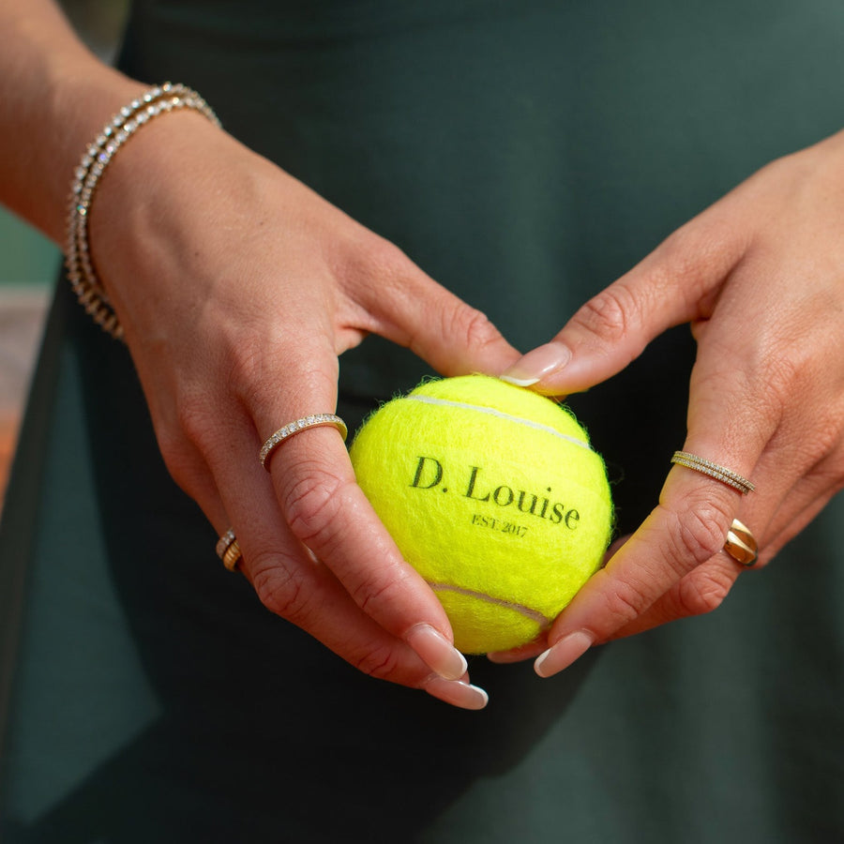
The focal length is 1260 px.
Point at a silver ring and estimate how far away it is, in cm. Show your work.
Pixel: (296, 429)
Opposite edges: (258, 454), (339, 416)
Span in the image = √((339 - 258)² + (454 - 416)²) = 89 px
Physical span ≈ 2.0 cm
Depth = focal length × physical span / span in the image = 1260 × 2.0 / 89 = 28.3 cm
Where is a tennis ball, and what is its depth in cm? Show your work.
Pixel: (488, 503)
Opposite edges: (416, 388), (557, 613)
Span in the image = √((557 - 416)² + (613 - 388)²) = 266 px
Physical span ≈ 6.4 cm
Depth = focal length × physical span / span in the image = 1260 × 6.4 / 266 = 30.3 cm
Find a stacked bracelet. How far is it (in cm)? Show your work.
Pixel: (92, 178)
Opposite edges: (75, 293), (156, 86)
Span in the image = √((156 - 75)² + (293 - 86)²) = 222 px
Physical span ≈ 6.1 cm
Depth = focal length × physical span / span in the image = 1260 × 6.1 / 222 = 34.6 cm
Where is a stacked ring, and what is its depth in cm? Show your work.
Pixel: (714, 471)
Opposite edges: (674, 454), (754, 489)
Span in the image = √((754 - 674)² + (489 - 454)²) = 87 px
Physical span ≈ 2.0 cm
Depth = focal length × physical span / span in the image = 1260 × 2.0 / 87 = 29.0 cm
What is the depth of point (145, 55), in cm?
41.3
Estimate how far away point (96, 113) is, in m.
0.347
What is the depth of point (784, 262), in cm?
31.6
